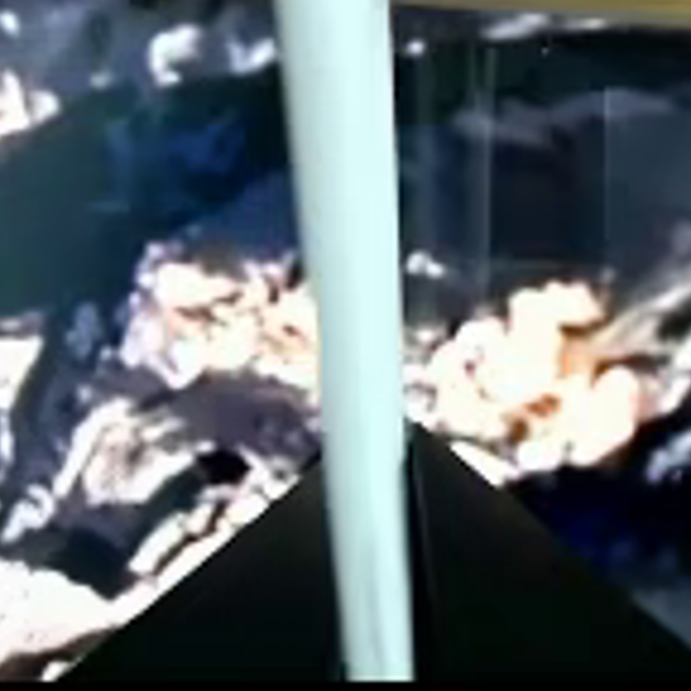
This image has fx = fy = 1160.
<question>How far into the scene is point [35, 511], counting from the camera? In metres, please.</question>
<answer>0.163 metres.</answer>
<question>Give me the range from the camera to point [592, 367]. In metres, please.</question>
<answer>0.146 metres.</answer>
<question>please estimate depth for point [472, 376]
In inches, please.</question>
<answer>5.9 inches.</answer>
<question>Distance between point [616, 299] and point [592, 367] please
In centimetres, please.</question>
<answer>0.9 centimetres.</answer>
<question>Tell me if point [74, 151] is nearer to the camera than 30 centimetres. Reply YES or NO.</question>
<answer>YES.</answer>
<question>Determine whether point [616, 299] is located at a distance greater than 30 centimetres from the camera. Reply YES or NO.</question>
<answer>NO.</answer>
